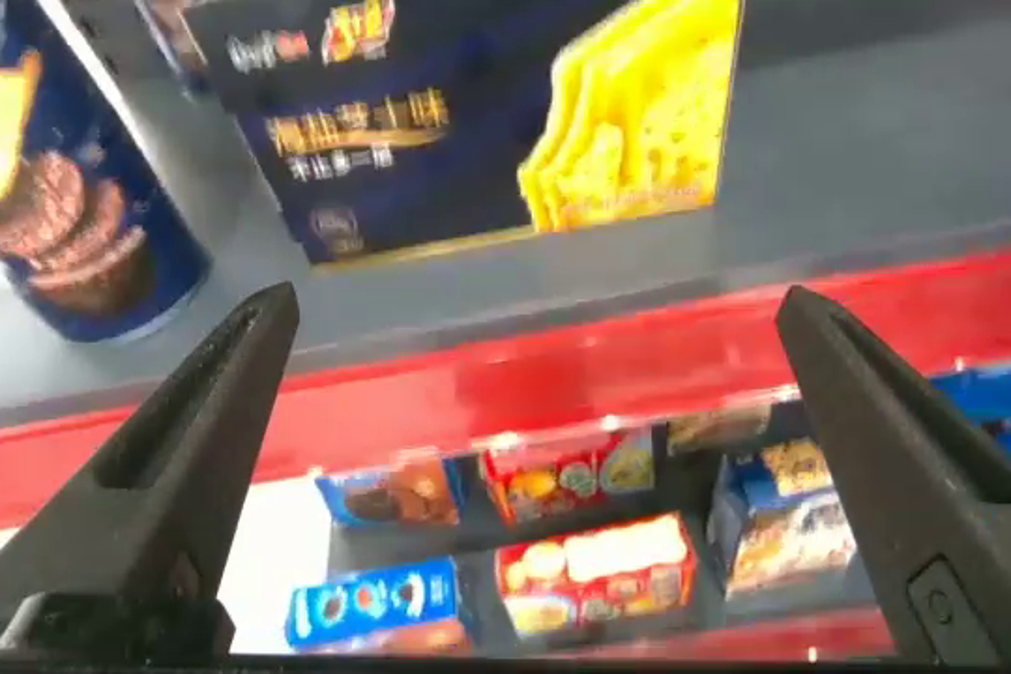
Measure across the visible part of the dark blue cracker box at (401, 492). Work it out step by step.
Actual size ≈ 12.6 cm
Opposite edges: (323, 495), (463, 491)
Size in pixels = √((463 − 323)² + (495 − 491)²) = 140 px
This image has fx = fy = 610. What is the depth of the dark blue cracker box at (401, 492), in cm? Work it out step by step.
Depth = focal length × actual size / size in pixels = 610 × 12.6 / 140 = 54.9 cm
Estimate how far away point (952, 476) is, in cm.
7.8
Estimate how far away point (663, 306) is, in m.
0.20
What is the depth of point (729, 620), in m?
0.48
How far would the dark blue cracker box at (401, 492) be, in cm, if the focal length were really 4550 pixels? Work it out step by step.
Depth = focal length × actual size / size in pixels = 4550 × 12.6 / 140 = 409.5 cm
